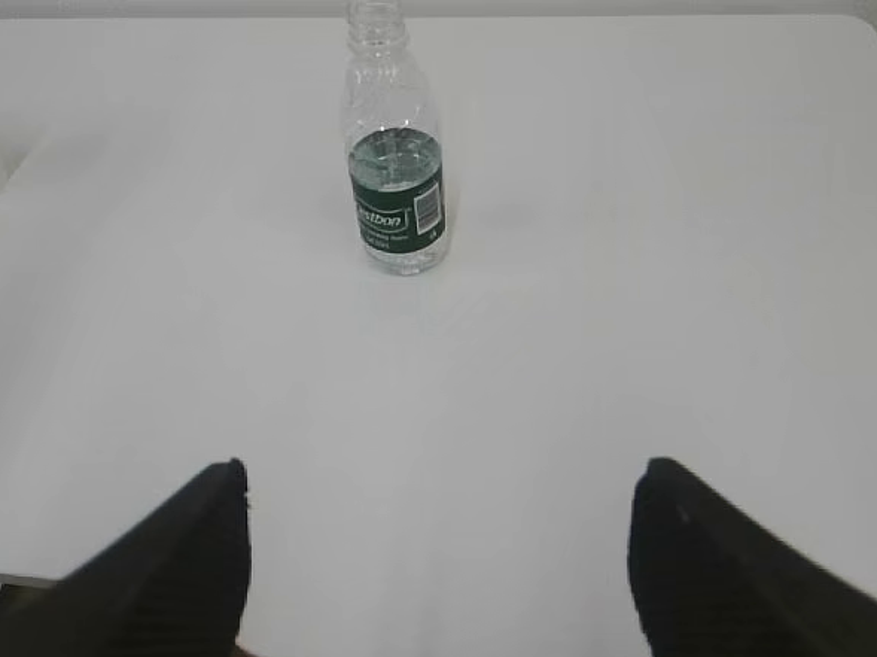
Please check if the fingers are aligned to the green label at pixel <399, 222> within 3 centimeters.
no
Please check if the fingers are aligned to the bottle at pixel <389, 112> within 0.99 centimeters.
no
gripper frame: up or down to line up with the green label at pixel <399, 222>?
down
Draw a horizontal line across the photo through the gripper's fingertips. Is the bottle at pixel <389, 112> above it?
yes
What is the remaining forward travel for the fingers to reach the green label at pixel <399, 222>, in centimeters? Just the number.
34.0
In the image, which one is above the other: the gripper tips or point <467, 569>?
the gripper tips
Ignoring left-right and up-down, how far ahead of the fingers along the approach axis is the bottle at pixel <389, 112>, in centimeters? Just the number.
32.0
